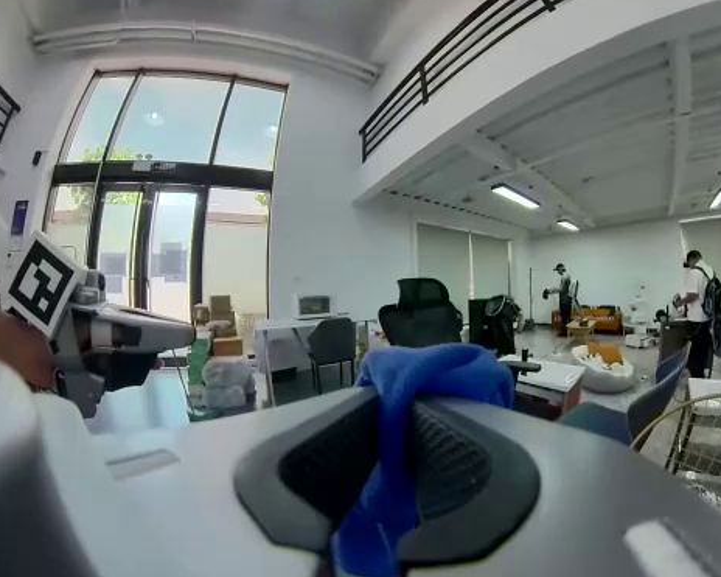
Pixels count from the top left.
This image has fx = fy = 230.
1. Camera-to-point at (389, 188) range? (in meters)
approximately 3.48 m
2. Is the point at (505, 188) nearer to the camera than the point at (608, 332), or the other way round?
the point at (505, 188)
3. How far apart are the point at (608, 332) and the point at (278, 226) in real space, point to point? (in meters)
approximately 6.64 m
4. At what distance from the camera does the point at (308, 206) appear? (in meters)
approximately 3.19 m
5. Work out how far the point at (278, 226) is from the camera's viewpoint. (in meters)
approximately 3.07 m
6. Range to the point at (485, 224)? (in meters)
approximately 4.64 m
7. How far would I have to move to get from the point at (322, 204) to the point at (505, 188) in a straight line? (in meters)
approximately 2.47 m
8. In this photo, does the point at (322, 204) lie less than 6 m from the point the shot was taken from? Return a boolean.
true
